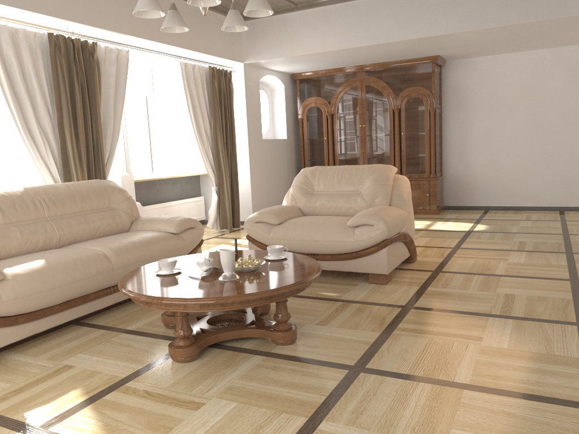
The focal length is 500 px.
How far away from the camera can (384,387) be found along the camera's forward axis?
7.33 feet

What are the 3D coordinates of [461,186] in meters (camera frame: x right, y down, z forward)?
(2.68, -0.48, 7.84)

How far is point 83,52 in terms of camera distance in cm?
476

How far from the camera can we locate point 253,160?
728 centimetres

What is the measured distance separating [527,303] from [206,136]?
451 cm

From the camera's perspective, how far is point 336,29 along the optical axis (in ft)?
20.8

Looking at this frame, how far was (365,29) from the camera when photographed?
243 inches

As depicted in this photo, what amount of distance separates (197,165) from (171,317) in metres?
4.69

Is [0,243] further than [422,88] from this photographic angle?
No

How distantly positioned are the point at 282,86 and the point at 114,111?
139 inches

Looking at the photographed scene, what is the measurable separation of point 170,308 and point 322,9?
509cm

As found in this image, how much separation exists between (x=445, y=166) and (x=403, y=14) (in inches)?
109

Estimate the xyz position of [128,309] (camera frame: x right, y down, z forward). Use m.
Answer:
(-1.15, 0.66, 3.57)

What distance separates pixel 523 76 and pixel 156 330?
256 inches

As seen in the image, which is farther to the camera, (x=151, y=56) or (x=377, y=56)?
(x=377, y=56)

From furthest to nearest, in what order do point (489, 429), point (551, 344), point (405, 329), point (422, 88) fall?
point (422, 88) → point (405, 329) → point (551, 344) → point (489, 429)

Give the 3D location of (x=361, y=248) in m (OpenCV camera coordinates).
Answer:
(0.56, 0.25, 3.90)

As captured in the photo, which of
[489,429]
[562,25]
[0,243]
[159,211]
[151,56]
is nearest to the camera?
[489,429]

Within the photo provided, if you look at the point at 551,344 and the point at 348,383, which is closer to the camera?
the point at 348,383

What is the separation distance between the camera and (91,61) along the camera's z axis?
4.80 m

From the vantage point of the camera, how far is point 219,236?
650 centimetres

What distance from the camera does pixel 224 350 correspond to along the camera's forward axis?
2.75m

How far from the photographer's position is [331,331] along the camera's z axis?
2.94 m
